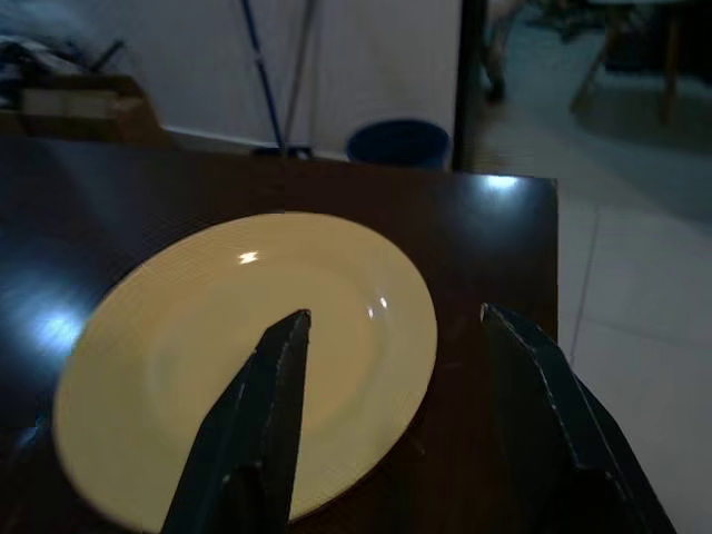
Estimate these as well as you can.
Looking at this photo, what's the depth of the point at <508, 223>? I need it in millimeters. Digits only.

328

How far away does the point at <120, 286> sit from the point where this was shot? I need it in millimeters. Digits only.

306

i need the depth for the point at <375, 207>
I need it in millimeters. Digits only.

363

